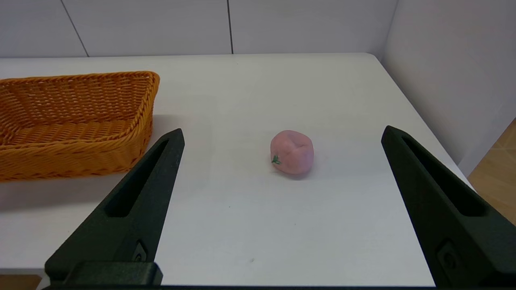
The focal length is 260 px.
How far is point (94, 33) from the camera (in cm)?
62.3
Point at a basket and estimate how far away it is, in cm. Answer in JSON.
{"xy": [77, 121], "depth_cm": 47.6}
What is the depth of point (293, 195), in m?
0.35
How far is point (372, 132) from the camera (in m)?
0.44
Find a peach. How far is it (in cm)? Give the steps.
Location: (292, 152)
Edges: (292, 130), (292, 175)
Apparent size = 175 − 130 = 45 px
True size ≈ 6.4 cm
Depth = focal length × true size / apparent size = 260 × 6.4 / 45 = 37.0 cm
